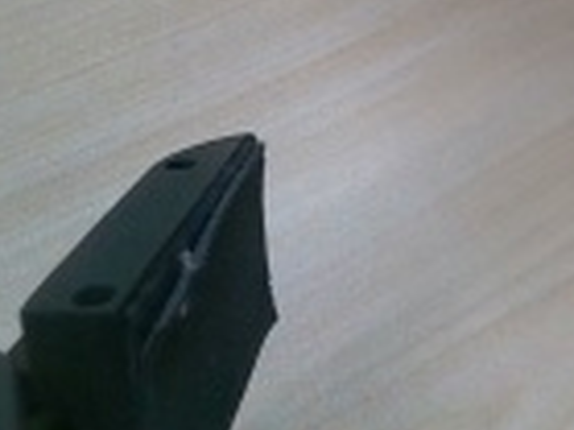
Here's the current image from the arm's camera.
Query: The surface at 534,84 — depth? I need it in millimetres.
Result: 195 mm, roughly.
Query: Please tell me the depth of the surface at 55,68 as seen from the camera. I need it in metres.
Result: The surface at 55,68 sits about 0.180 m away.
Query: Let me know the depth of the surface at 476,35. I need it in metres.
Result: 0.198 m from the camera.
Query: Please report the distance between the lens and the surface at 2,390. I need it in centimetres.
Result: The camera is 7.2 cm from the surface at 2,390.
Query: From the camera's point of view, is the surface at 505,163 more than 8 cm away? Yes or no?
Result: Yes.
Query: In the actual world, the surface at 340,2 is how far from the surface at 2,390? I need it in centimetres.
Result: The distance is about 14.2 cm.
